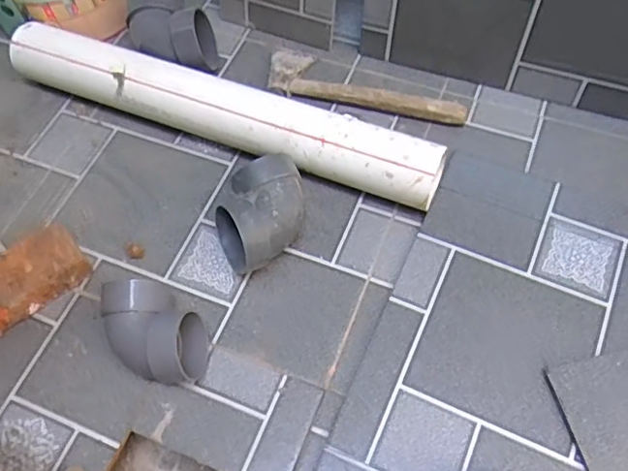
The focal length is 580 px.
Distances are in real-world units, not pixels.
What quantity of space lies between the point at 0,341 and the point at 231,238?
0.314 meters

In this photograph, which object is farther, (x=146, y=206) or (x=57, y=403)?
(x=146, y=206)

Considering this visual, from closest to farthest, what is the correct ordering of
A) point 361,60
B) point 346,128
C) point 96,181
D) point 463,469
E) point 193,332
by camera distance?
point 463,469 → point 193,332 → point 346,128 → point 96,181 → point 361,60

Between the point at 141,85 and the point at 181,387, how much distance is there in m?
0.430

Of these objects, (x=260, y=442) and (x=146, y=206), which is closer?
(x=260, y=442)

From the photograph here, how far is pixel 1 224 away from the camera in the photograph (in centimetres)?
80.6

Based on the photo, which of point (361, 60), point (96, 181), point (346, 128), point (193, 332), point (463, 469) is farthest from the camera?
point (361, 60)

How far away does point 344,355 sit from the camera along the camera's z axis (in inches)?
27.47

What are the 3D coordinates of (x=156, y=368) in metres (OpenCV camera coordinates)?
(-0.172, 0.146, 0.629)

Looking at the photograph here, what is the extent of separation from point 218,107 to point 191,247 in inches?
7.79

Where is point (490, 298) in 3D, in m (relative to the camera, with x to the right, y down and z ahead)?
(0.218, 0.078, 0.711)

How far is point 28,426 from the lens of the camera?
67.2 centimetres

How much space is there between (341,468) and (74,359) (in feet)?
1.154

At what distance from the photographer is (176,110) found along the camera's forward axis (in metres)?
0.821

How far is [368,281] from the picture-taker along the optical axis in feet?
2.437

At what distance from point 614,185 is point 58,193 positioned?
779mm

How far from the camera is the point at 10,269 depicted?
28.44 inches

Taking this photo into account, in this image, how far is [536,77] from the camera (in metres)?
0.854

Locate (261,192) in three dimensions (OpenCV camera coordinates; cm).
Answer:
(-6.7, -5.4, 72.6)

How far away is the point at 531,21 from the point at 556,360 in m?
0.461

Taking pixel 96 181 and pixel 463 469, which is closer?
pixel 463 469

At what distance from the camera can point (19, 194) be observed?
83.4cm

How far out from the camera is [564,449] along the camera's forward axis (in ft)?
2.064
